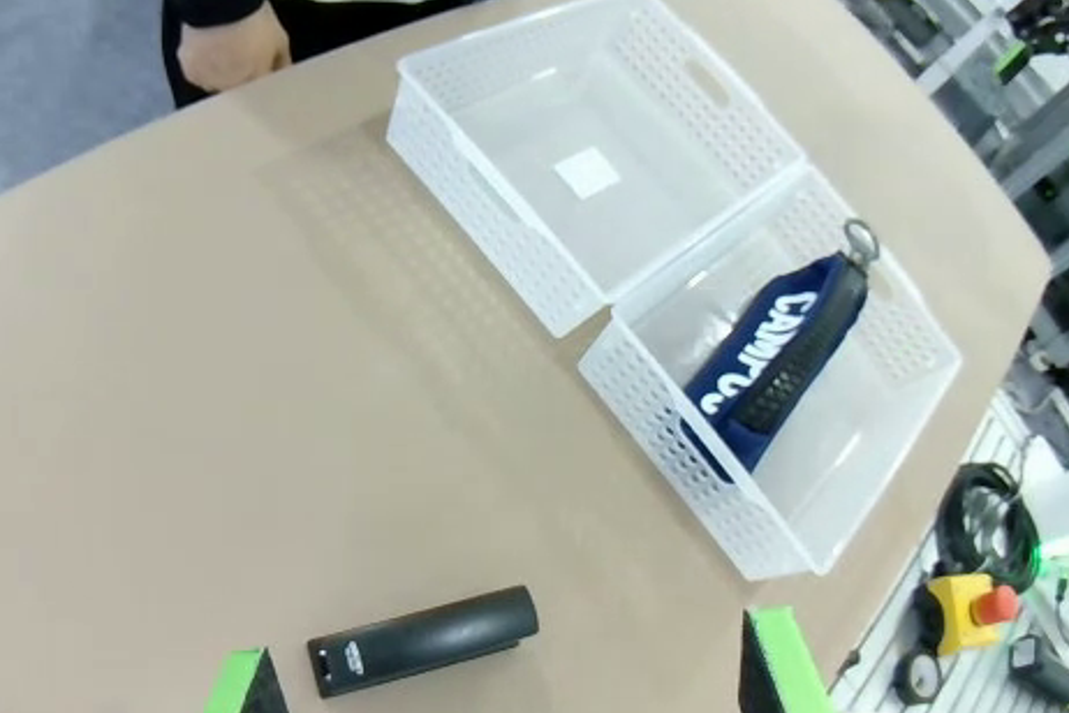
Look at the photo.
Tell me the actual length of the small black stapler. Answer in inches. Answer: about 4.7 in
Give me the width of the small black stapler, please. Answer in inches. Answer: about 1.2 in
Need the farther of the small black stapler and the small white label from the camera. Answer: the small white label
